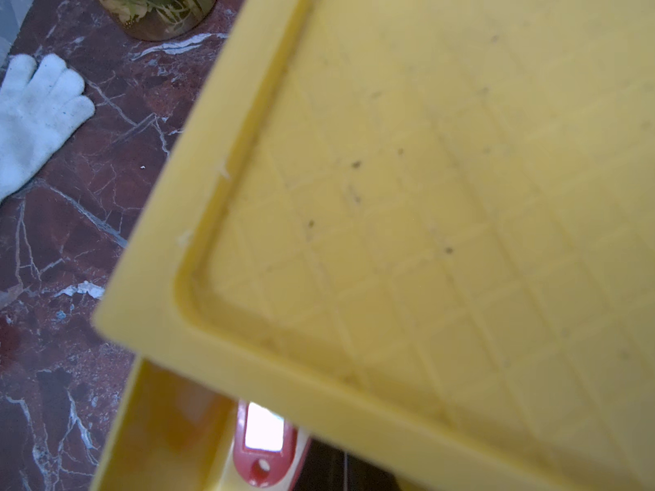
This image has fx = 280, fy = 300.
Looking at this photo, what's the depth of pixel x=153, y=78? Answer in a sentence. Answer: Pixel x=153, y=78 is at a depth of 13.4 in.
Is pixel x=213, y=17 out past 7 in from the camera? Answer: yes
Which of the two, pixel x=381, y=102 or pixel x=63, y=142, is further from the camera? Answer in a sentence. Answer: Comparing pixel x=63, y=142 and pixel x=381, y=102, the more distant object is pixel x=63, y=142.
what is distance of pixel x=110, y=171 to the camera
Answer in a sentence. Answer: From where the picture was taken, pixel x=110, y=171 is about 12.7 in away.
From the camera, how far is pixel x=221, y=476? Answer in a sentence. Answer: From the viewpoint of this photo, pixel x=221, y=476 is 4.2 in away.
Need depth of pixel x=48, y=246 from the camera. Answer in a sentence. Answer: The distance from the camera to pixel x=48, y=246 comes out to 12.3 in.
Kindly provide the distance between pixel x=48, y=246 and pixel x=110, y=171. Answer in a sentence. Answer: As the crow flies, pixel x=48, y=246 to pixel x=110, y=171 is 3.8 in.
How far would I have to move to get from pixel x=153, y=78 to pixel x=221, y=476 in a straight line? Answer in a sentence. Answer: Going straight from pixel x=153, y=78 to pixel x=221, y=476 covers 15.4 in.
